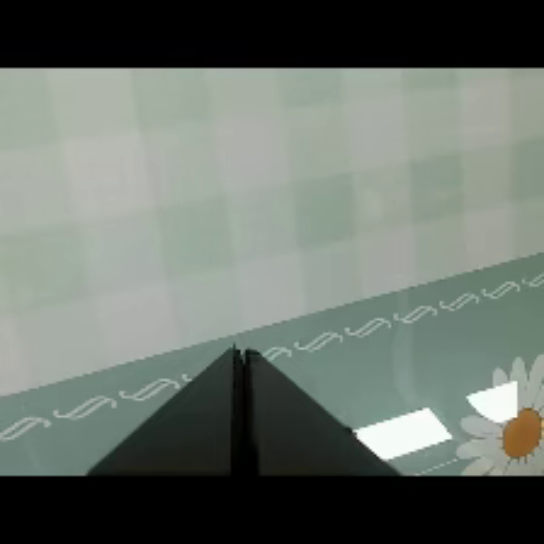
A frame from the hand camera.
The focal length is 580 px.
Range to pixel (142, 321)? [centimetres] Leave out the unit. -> 31.4
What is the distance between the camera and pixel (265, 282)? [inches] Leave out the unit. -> 13.2
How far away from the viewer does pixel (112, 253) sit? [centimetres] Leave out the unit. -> 30.2
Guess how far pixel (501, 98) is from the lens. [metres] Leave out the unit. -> 0.371
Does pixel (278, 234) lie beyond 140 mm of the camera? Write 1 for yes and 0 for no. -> 1
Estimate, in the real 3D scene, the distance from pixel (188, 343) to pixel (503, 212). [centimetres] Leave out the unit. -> 22.8
